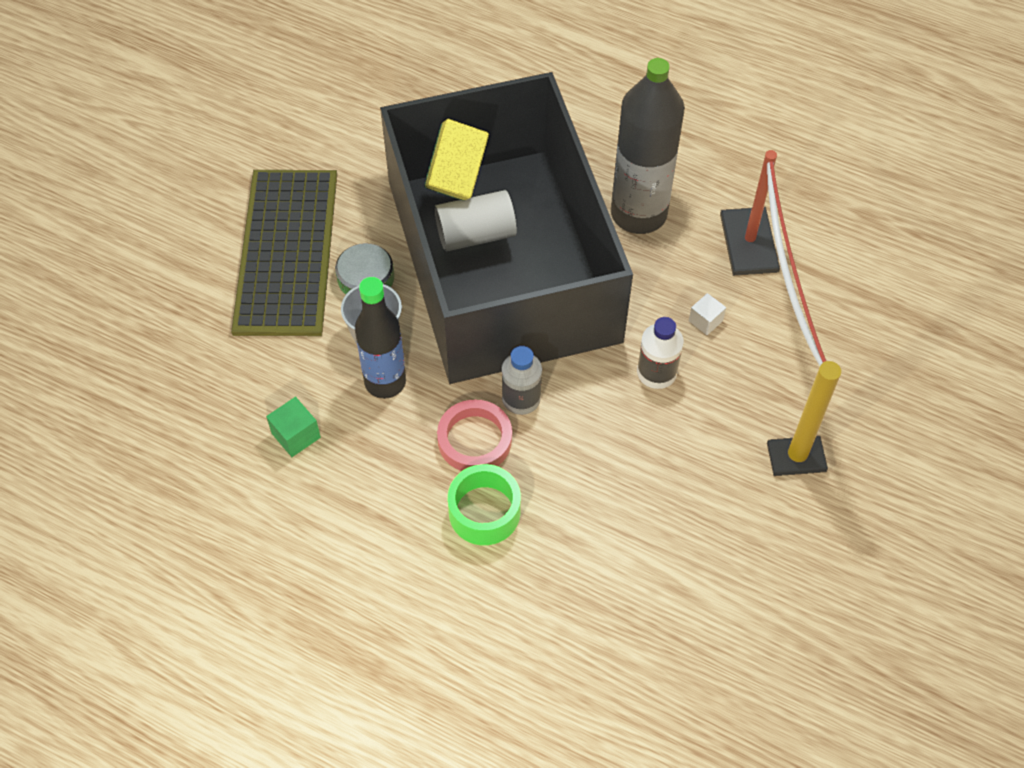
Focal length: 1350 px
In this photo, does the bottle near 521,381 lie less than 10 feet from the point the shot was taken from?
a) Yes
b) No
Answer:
a
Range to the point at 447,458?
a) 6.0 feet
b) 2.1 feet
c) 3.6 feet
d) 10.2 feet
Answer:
a
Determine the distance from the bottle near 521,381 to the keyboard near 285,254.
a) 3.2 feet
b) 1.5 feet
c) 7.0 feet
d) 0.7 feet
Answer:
b
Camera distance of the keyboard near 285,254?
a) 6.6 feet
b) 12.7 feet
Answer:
a
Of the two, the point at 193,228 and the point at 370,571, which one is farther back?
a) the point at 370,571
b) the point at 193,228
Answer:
b
